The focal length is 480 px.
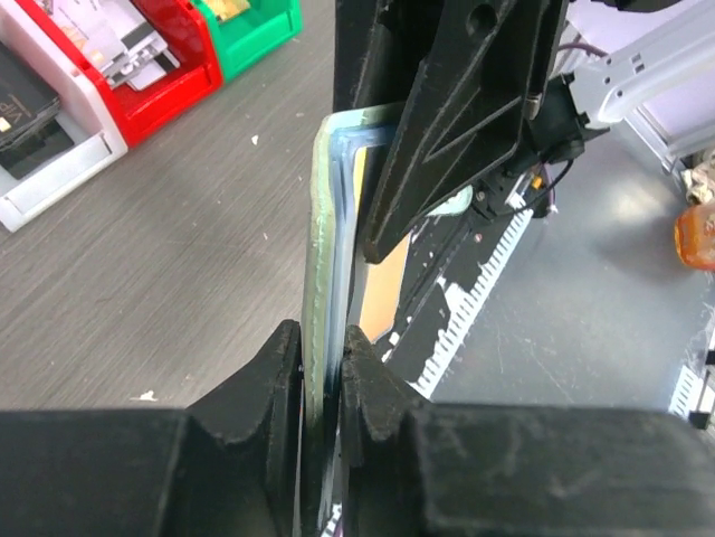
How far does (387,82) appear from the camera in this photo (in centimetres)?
17.4

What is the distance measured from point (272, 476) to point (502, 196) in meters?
0.620

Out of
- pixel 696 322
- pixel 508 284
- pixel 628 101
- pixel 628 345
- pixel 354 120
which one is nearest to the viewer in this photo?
pixel 354 120

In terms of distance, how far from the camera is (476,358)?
0.581 meters

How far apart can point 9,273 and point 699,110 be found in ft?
3.159

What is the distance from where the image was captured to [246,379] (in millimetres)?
94

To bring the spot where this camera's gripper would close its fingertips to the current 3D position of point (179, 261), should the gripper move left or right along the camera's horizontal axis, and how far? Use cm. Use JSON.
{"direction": "left", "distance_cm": 15.7}

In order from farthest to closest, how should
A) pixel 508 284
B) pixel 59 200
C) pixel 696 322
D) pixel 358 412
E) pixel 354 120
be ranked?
pixel 696 322 > pixel 508 284 > pixel 59 200 > pixel 354 120 > pixel 358 412

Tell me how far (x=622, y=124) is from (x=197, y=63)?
679 mm

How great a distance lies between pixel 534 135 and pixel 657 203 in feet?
1.204

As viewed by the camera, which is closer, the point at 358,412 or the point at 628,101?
the point at 358,412

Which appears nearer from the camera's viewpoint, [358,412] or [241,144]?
[358,412]

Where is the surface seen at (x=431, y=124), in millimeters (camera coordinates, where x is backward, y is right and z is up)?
(-150, 22, 44)

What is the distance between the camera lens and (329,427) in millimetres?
106

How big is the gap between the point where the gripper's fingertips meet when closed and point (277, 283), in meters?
0.349

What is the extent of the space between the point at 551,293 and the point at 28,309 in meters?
0.599

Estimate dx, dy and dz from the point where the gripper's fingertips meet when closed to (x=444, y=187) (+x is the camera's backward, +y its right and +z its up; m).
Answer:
(-0.029, 0.044, 0.048)

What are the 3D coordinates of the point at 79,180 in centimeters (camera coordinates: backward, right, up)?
(-39.5, -23.7, 7.5)

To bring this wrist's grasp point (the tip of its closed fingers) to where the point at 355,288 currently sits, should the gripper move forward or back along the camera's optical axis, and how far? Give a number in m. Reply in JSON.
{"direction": "forward", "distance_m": 0.025}

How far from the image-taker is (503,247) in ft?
2.088

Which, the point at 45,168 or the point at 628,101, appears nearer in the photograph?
the point at 45,168

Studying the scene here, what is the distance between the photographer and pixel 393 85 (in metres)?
0.181

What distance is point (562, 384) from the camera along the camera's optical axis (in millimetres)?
633

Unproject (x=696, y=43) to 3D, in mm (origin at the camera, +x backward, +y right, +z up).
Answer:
(-439, 294, 196)

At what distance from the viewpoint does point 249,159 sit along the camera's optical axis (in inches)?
19.85

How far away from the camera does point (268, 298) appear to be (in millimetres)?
483

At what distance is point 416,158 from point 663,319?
29.57 inches
